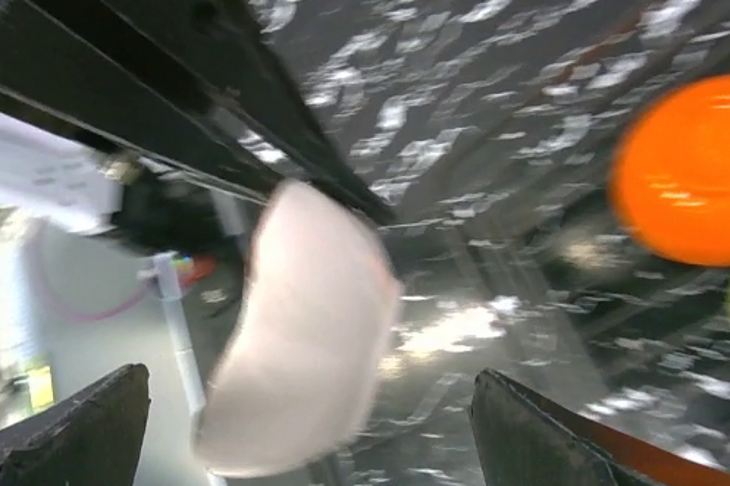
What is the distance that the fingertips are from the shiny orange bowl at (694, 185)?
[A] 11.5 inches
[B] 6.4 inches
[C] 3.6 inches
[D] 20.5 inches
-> [A] 11.5 inches
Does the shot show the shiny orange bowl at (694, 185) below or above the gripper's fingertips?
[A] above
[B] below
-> [A] above
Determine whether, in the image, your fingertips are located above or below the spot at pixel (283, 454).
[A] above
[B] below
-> [A] above
